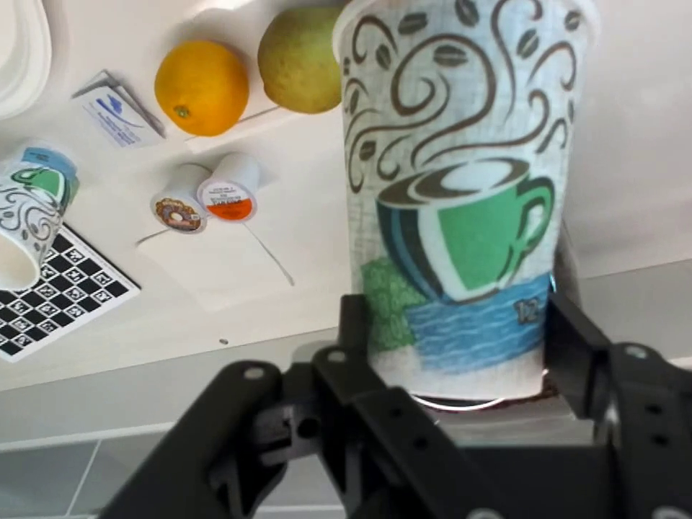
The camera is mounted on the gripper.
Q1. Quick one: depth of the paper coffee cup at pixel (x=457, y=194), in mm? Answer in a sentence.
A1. The paper coffee cup at pixel (x=457, y=194) appears at a camera distance of 130 mm.

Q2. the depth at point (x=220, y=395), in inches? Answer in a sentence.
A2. The z-distance from the camera to point (x=220, y=395) is 4.3 in.

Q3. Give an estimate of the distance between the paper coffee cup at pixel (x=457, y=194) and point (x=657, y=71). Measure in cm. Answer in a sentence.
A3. The paper coffee cup at pixel (x=457, y=194) and point (x=657, y=71) sit about 32.9 cm from each other.

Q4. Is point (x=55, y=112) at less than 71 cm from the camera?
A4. yep

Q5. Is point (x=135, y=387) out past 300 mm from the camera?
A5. yep

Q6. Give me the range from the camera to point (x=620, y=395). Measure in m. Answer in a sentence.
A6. From where the picture was taken, point (x=620, y=395) is about 0.099 m away.

